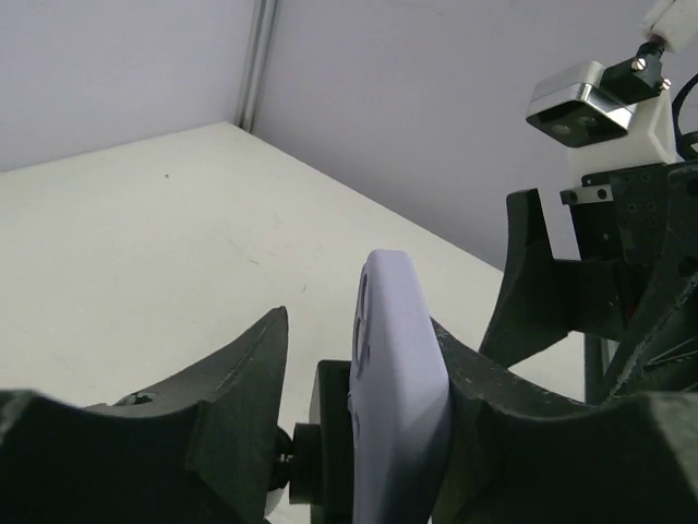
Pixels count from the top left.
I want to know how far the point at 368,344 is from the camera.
The depth is 0.117m.
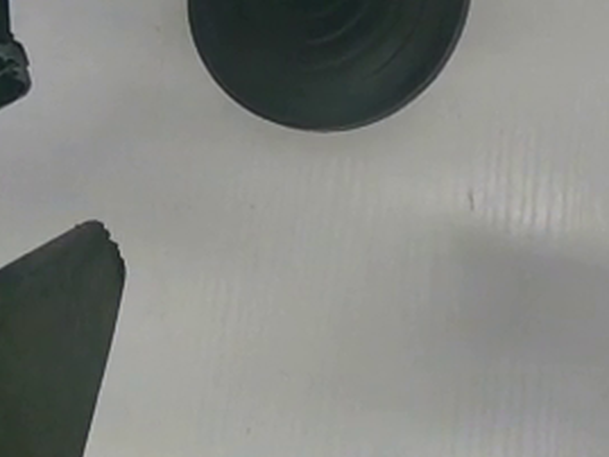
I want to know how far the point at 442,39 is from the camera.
The depth is 0.313m.
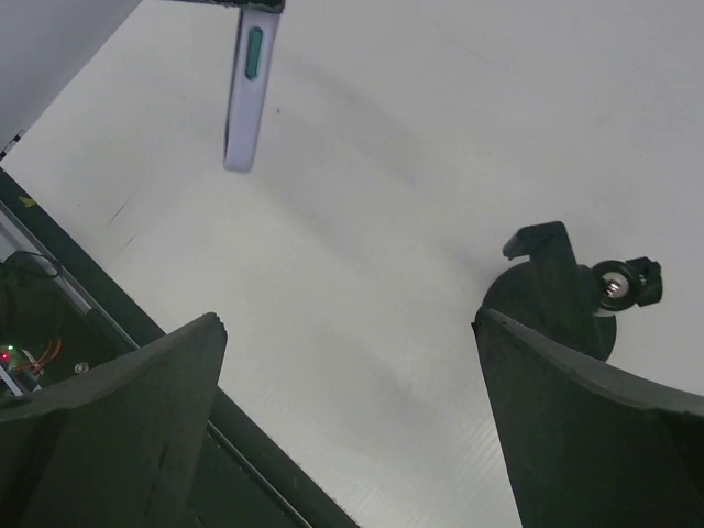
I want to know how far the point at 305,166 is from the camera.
The depth is 0.470m.
